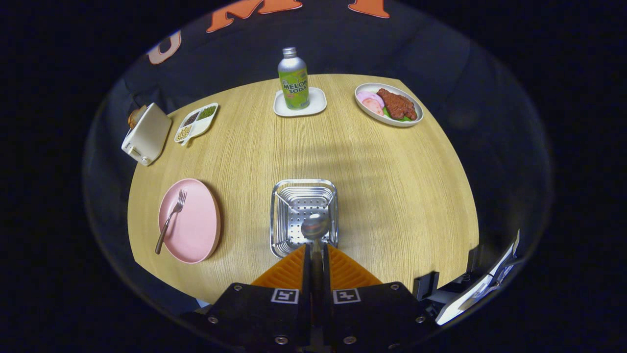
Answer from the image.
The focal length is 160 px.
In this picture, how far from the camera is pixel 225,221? It's 26.6 centimeters away.
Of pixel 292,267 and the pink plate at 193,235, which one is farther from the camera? I think the pink plate at 193,235.
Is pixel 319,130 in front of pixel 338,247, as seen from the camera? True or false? false
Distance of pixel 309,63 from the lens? I'd estimate 46.7 centimeters.
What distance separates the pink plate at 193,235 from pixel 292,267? About 28.8 centimeters, straight-line.
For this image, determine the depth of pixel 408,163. That's 29.8 centimeters.
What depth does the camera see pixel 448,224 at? Maybe 23.9 centimeters.
